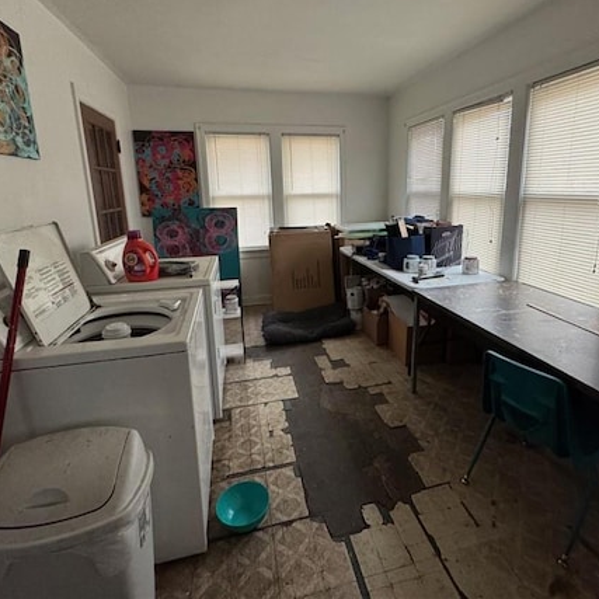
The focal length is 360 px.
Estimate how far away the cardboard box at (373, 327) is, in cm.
328.7
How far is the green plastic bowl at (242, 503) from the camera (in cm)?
162.9
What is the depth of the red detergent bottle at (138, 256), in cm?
205.1
